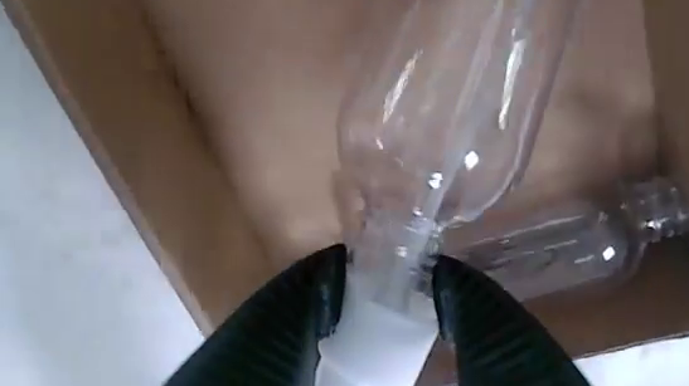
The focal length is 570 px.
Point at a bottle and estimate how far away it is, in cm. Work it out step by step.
Position in the image: (577, 244)
Edge pixels: (566, 205), (591, 283)
Size in the image = sqrt((591 - 566)**2 + (283 - 205)**2) = 82 px
Actual size ~ 2.9 cm
Distance from the camera = focal length * actual size / size in the image = 570 * 2.9 / 82 = 20.2 cm
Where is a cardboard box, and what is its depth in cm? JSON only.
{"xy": [178, 28], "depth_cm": 17.6}
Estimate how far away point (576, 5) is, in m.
0.167
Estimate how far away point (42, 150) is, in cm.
19.6
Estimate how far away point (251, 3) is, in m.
0.172
